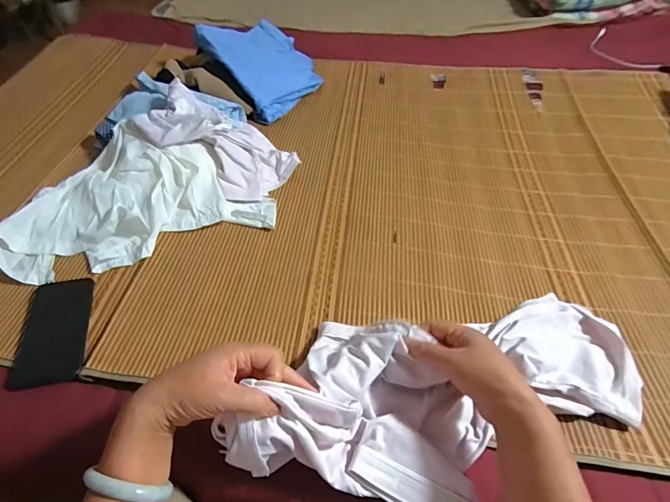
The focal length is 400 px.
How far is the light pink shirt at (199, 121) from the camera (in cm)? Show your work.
Edge pixels: (155, 109), (278, 188)
Actual size across the view ≈ 27.6 cm
Size in the image = √((278 − 155)² + (188 − 109)²) = 146 px
Distance = focal length × actual size ÷ size in the image = 400 × 27.6 ÷ 146 = 75.6 cm
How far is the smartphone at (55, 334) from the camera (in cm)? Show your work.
Edge pixels: (75, 279), (40, 386)
Actual size across the view ≈ 15.0 cm
Size in the image = √((75 − 40)² + (386 − 279)²) = 113 px
Distance = focal length × actual size ÷ size in the image = 400 × 15.0 ÷ 113 = 53.1 cm
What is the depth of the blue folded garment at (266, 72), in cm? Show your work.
Edge pixels: (197, 24), (275, 121)
Actual size across the view ≈ 30.6 cm
Size in the image = √((275 − 197)² + (121 − 24)²) = 124 px
Distance = focal length × actual size ÷ size in the image = 400 × 30.6 ÷ 124 = 98.7 cm
